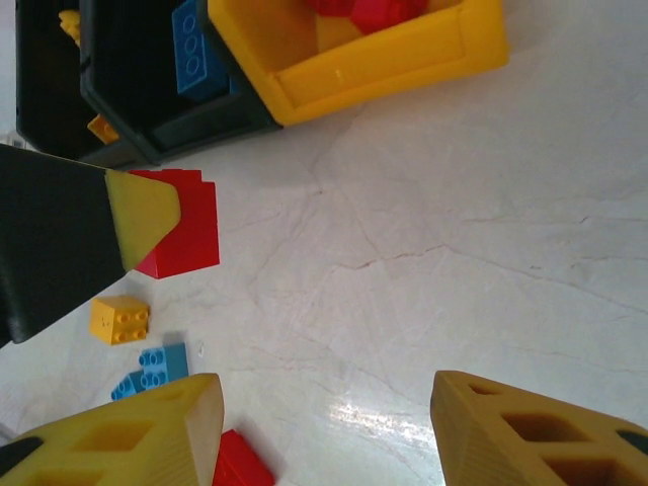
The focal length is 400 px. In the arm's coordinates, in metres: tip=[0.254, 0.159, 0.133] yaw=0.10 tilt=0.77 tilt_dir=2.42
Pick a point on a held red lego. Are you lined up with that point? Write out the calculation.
Held red lego: at (181, 229)
Going straight down, the gripper lands at: (464, 330)
Gap right in the picture: about -0.088 m
Gap up in the picture: about 0.047 m
Picture right, in the arm's axes = (cos(yaw), sin(yaw)) = (cos(0.10), sin(0.10)) = (0.995, 0.100)
Picture up, in the arm's axes = (-sin(yaw), cos(yaw)) = (-0.100, 0.995)
Move = gap right * picture right + gap up * picture up = -0.088 * (0.995, 0.100) + 0.047 * (-0.100, 0.995) = (-0.092, 0.038) m
New position = tip + move = (0.254, 0.159) + (-0.092, 0.038) = (0.162, 0.197) m
Length of the move = sqrt((-0.092)^2 + 0.038^2) = 0.100 m
Lined up (within 0.02 m)? 0.100 >= 0.02, so no
